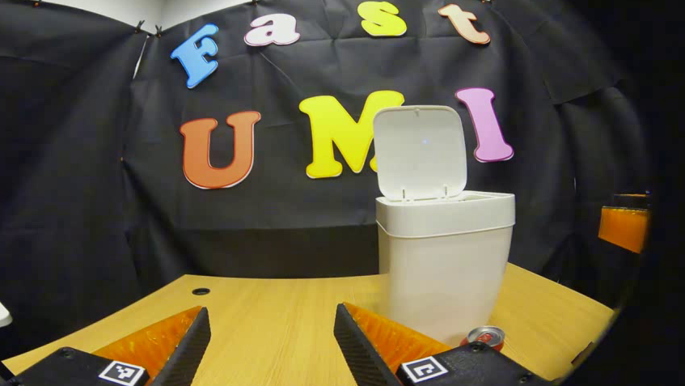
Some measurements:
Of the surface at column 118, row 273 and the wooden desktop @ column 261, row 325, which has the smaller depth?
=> the wooden desktop @ column 261, row 325
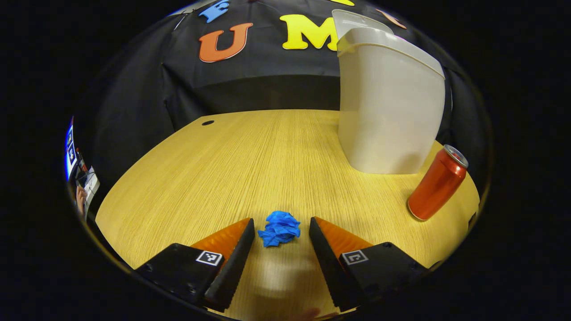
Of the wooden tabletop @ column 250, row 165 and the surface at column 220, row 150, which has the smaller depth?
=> the wooden tabletop @ column 250, row 165
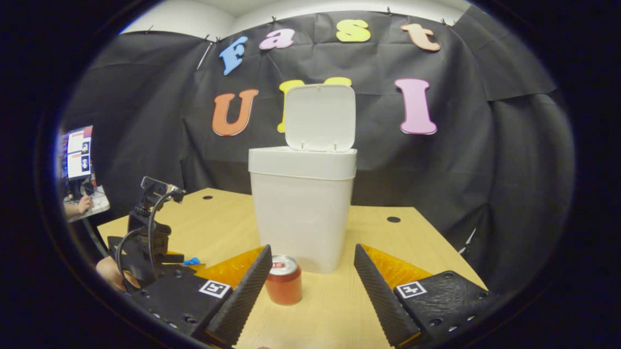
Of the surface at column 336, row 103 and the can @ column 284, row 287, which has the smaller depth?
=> the can @ column 284, row 287
